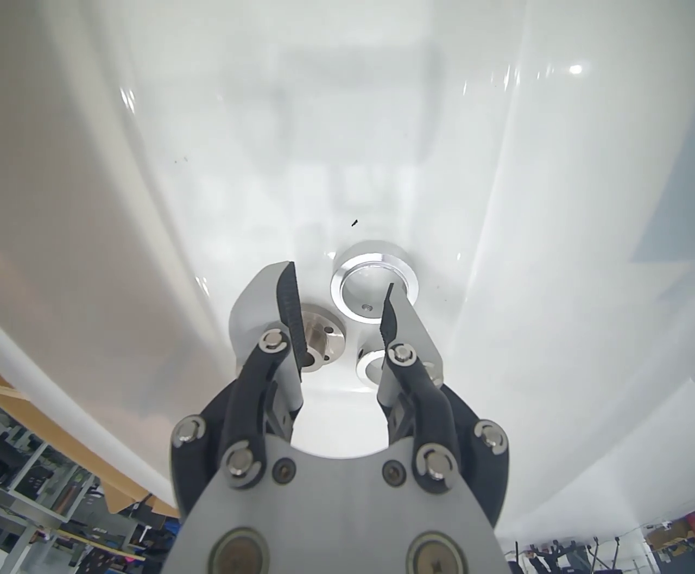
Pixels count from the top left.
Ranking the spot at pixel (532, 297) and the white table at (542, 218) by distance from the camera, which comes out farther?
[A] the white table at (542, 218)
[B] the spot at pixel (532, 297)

B

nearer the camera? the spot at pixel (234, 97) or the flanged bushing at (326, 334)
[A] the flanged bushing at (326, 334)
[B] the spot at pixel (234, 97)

B

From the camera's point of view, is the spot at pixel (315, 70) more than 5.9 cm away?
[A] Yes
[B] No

A

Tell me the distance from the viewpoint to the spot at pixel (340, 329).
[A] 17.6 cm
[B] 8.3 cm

A

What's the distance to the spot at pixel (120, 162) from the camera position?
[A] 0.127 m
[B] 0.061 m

A

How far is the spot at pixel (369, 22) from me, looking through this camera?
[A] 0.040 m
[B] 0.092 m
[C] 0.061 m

B

